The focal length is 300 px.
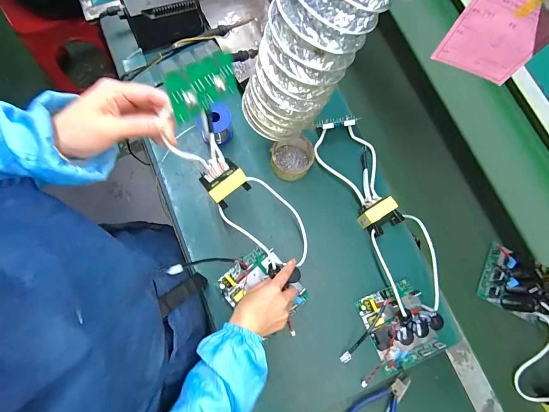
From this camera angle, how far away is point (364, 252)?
1.976 feet

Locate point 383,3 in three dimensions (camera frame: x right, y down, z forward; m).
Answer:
(0.106, -0.196, 0.294)

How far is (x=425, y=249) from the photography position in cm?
62.1

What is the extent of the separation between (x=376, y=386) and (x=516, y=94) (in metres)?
0.690

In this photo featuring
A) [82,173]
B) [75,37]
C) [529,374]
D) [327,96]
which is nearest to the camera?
[82,173]

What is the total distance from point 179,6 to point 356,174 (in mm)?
505

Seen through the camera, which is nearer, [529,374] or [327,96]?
[327,96]

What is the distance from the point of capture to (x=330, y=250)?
2.031 feet

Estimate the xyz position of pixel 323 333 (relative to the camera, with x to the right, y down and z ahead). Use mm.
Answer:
(93, 241, 573)

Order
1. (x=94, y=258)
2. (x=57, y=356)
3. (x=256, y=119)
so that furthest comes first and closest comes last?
(x=256, y=119), (x=94, y=258), (x=57, y=356)

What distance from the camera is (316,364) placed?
553 millimetres

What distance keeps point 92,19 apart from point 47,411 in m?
0.809

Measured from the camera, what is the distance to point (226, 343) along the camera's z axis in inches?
15.18

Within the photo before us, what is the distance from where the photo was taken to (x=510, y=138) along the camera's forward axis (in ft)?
2.224

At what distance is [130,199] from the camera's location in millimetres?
1459

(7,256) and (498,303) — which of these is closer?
(7,256)

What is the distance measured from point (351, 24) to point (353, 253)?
1.370 ft

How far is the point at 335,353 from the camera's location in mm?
556

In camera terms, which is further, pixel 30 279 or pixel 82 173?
pixel 82 173

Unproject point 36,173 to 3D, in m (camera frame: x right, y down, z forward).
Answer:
(-0.225, -0.031, 0.287)

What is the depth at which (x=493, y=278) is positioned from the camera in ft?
1.996

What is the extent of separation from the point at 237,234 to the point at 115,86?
0.357 meters

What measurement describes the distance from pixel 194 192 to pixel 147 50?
0.354 metres
